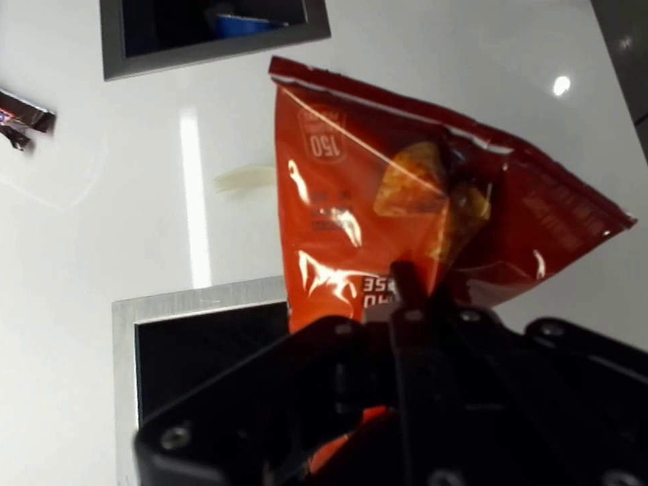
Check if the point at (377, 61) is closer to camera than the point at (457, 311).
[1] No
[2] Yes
1
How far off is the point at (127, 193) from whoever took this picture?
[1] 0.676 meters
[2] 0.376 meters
2
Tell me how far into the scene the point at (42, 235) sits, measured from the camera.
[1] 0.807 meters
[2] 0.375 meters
2
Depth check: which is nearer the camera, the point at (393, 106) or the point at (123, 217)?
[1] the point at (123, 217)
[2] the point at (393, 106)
2
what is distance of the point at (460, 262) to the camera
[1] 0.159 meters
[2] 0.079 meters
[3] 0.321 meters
1
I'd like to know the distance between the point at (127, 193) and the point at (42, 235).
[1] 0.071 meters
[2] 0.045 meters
1
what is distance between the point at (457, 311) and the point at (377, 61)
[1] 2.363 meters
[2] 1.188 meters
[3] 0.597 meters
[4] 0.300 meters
4
